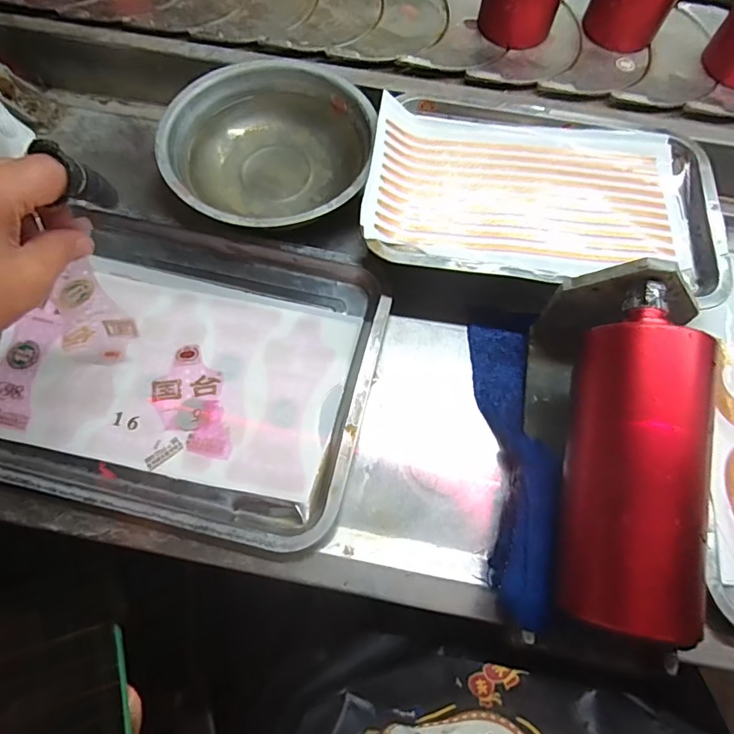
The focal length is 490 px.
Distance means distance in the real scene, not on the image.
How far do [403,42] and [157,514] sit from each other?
0.542m

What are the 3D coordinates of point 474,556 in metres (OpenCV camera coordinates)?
(0.080, 0.142, 0.362)

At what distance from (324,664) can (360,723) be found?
0.246 feet

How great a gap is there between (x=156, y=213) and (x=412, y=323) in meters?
0.266

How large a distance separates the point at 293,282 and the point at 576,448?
0.276m

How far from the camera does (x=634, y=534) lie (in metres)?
0.278

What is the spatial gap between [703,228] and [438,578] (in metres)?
0.373

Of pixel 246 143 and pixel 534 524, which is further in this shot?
pixel 246 143

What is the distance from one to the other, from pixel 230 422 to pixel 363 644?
211 mm

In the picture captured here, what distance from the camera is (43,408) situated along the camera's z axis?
1.309 ft

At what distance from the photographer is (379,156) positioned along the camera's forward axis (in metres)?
0.433

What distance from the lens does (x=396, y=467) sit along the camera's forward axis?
38.7 cm

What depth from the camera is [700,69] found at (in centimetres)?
53.8

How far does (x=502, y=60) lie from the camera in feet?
1.768

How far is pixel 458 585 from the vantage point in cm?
35.4

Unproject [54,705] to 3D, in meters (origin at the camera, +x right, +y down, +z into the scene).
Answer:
(-0.296, 0.321, 0.459)

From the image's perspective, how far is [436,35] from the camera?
55.0 centimetres

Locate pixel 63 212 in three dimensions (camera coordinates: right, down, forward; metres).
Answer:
(-0.181, -0.092, 0.292)

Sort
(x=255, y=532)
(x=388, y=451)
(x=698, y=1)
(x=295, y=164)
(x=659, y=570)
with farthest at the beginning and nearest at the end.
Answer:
(x=698, y=1) → (x=295, y=164) → (x=388, y=451) → (x=255, y=532) → (x=659, y=570)

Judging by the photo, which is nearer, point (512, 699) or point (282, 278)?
point (512, 699)

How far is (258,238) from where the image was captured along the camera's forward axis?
0.462 m

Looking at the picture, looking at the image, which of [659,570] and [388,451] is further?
[388,451]

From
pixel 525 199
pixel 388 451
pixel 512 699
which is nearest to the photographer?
pixel 512 699
